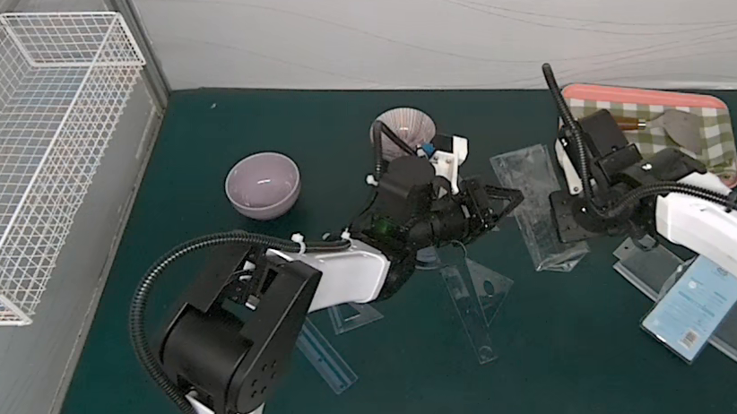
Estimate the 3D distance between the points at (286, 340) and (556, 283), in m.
0.551
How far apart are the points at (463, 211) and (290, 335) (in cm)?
34.9
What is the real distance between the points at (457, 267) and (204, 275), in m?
0.514
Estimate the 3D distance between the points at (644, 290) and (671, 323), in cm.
6.6
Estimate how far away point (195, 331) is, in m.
0.525
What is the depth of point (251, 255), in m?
0.564
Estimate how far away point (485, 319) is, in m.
0.954
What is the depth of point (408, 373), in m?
0.899
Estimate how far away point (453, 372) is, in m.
0.903
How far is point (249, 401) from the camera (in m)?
0.508
